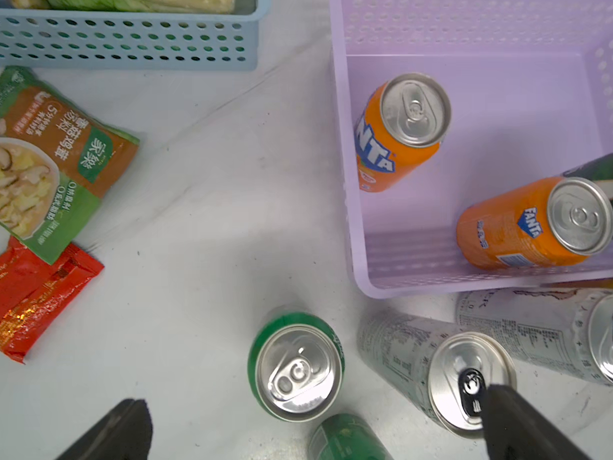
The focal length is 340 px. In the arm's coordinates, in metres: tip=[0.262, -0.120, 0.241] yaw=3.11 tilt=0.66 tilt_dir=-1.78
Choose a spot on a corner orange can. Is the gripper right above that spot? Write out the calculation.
Corner orange can: at (405, 119)
Spot straight below the gripper: (272, 343)
Error right in the picture ≈ 0.093 m
Error up in the picture ≈ 0.140 m
Picture right, in the arm's axes = (cos(yaw), sin(yaw)) = (cos(3.11), sin(3.11)) = (-1.000, 0.032)
Picture up, in the arm's axes = (-sin(yaw), cos(yaw)) = (-0.032, -1.000)
Move = error right × picture right + error up × picture up = 0.093 × (-1.000, 0.032) + 0.140 × (-0.032, -1.000) = (-0.097, -0.137) m
Target = tip + move = (0.262, -0.120) + (-0.097, -0.137) = (0.165, -0.257) m
Length of the move = √((-0.097)² + (-0.137)²) = 0.168 m
Lined up (within 0.02 m)? 0.168 ≥ 0.02, so no
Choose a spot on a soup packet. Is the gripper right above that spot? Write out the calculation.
Soup packet: at (35, 159)
Spot straight below the gripper: (272, 343)
Error right in the picture ≈ -0.205 m
Error up in the picture ≈ 0.138 m
Picture right, in the arm's axes = (cos(yaw), sin(yaw)) = (cos(3.11), sin(3.11)) = (-1.000, 0.032)
Picture up, in the arm's axes = (-sin(yaw), cos(yaw)) = (-0.032, -1.000)
Move = error right × picture right + error up × picture up = -0.205 × (-1.000, 0.032) + 0.138 × (-0.032, -1.000) = (0.201, -0.145) m
Target = tip + move = (0.262, -0.120) + (0.201, -0.145) = (0.463, -0.265) m
Length of the move = √(0.201² + (-0.145)²) = 0.248 m
Lined up (within 0.02 m)? 0.248 ≥ 0.02, so no
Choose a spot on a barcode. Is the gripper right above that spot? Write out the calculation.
Barcode: at (514, 260)
Spot straight below the gripper: (272, 343)
Error right in the picture ≈ 0.200 m
Error up in the picture ≈ 0.050 m
Picture right, in the arm's axes = (cos(yaw), sin(yaw)) = (cos(3.11), sin(3.11)) = (-1.000, 0.032)
Picture up, in the arm's axes = (-sin(yaw), cos(yaw)) = (-0.032, -1.000)
Move = error right × picture right + error up × picture up = 0.200 × (-1.000, 0.032) + 0.050 × (-0.032, -1.000) = (-0.202, -0.044) m
Target = tip + move = (0.262, -0.120) + (-0.202, -0.044) = (0.060, -0.164) m
Length of the move = √((-0.202)² + (-0.044)²) = 0.207 m
Lined up (within 0.02 m)? 0.207 ≥ 0.02, so no
